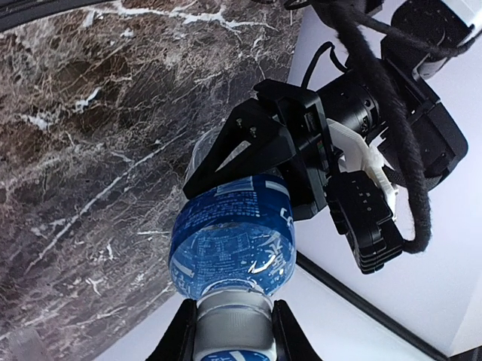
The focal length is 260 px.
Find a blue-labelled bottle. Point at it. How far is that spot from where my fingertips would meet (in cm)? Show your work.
Where the fingertips would meet: pixel (234, 311), depth ≈ 9.4 cm
Blue-labelled bottle: pixel (233, 253), depth ≈ 11.8 cm
Forward = object depth - fingertip depth = 11.8 - 9.4 = 2.4 cm
Right of the fingertips ≈ 0.0 cm
Down from the fingertips ≈ -1.8 cm
Total distance = √(forward² + right² + down²) = √(2.4² + 0.0² + (-1.8)²) = 3.0 cm
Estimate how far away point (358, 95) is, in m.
0.17
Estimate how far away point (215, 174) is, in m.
0.16
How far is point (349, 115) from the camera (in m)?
0.17
